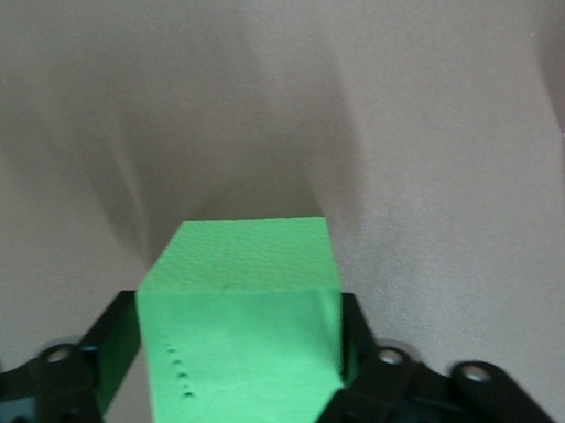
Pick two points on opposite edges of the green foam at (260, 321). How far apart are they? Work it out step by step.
True span: about 5.8 cm
Opposite edges: (141, 325), (340, 319)
Apparent span = sqrt((340 - 141)^2 + (325 - 319)^2) = 199 px
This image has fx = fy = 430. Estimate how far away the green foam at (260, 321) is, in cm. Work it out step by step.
Distance = focal length * true span / apparent span = 430 * 5.8 / 199 = 12.5 cm
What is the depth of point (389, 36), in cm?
16.3
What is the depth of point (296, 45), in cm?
16.5
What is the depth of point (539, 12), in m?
0.158
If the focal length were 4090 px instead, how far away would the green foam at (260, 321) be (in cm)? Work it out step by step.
Distance = focal length * true span / apparent span = 4090 * 5.8 / 199 = 119.2 cm
